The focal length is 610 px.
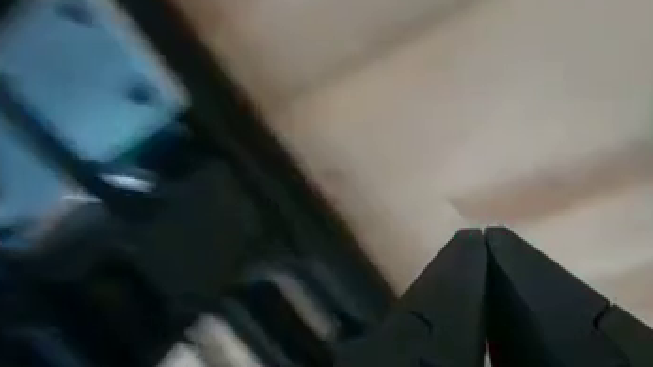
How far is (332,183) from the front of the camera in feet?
0.726

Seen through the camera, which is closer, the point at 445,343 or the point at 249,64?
the point at 445,343

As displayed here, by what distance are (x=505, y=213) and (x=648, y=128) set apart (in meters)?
0.055

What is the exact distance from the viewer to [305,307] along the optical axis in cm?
24.8

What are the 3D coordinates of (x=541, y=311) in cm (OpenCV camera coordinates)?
(2.6, 1.6, 7.2)

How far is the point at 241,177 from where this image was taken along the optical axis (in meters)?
0.206

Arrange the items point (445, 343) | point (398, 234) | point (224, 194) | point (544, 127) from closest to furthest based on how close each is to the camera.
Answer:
point (445, 343) → point (544, 127) → point (224, 194) → point (398, 234)

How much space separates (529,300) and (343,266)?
0.154 m

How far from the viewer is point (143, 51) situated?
192 mm

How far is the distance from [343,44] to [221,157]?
0.055 meters

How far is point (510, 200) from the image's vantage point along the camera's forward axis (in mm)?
190

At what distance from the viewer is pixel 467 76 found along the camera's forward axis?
0.172 meters

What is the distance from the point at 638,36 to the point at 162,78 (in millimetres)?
139

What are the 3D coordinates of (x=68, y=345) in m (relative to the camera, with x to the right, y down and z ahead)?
(-0.064, 0.041, 0.169)

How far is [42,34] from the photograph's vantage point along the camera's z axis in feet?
0.650

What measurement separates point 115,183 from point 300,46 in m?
0.068

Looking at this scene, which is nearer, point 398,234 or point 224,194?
point 224,194

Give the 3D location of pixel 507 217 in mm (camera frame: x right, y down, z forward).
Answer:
(59, 11, 194)

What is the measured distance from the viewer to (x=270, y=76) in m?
0.205

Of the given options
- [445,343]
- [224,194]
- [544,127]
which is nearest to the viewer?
[445,343]

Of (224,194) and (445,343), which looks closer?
(445,343)

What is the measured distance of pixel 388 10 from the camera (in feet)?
0.561

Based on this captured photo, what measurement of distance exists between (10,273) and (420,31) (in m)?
0.120
